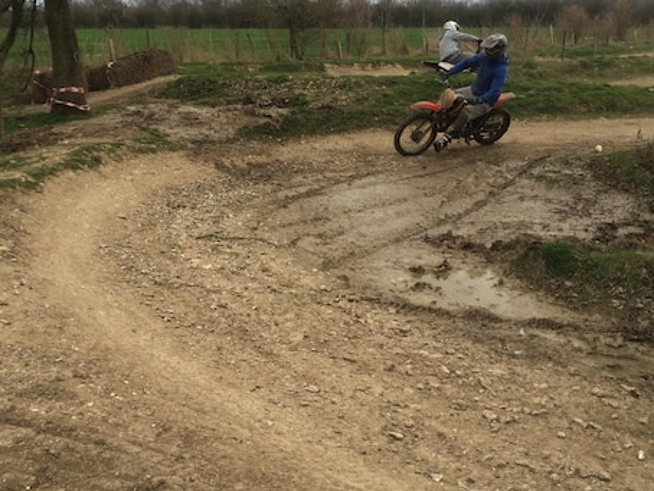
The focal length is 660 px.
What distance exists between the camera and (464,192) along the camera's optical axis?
8798 millimetres

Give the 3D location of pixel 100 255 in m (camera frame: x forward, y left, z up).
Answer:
(6.66, 2.29, -0.10)

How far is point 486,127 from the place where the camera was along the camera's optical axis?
10.7m

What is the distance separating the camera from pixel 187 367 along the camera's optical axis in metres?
4.63

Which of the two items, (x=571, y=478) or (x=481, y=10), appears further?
(x=481, y=10)

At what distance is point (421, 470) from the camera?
146 inches

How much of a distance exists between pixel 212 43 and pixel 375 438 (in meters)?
24.9

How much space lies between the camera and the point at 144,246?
23.0 ft

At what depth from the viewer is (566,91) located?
1428cm

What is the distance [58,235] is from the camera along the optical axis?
6.95m

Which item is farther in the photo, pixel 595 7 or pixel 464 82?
pixel 595 7

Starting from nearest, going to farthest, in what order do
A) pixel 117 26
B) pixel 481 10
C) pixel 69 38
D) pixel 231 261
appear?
pixel 231 261 < pixel 69 38 < pixel 117 26 < pixel 481 10

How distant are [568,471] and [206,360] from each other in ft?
8.22

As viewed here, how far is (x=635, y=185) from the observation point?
830 centimetres

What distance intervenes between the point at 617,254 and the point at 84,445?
4.90 m

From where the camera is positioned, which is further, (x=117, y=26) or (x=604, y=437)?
(x=117, y=26)

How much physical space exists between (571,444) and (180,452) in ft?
7.48

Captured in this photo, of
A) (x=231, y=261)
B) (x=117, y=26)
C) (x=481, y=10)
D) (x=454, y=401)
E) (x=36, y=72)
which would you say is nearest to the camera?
(x=454, y=401)

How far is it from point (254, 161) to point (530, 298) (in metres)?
5.96

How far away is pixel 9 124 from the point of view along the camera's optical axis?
13563 millimetres

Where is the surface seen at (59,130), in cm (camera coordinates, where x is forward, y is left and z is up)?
(1154, 472, 204)

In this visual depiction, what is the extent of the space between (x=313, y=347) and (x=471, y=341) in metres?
1.26

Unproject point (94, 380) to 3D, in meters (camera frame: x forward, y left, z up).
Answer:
(4.22, 1.47, -0.85)
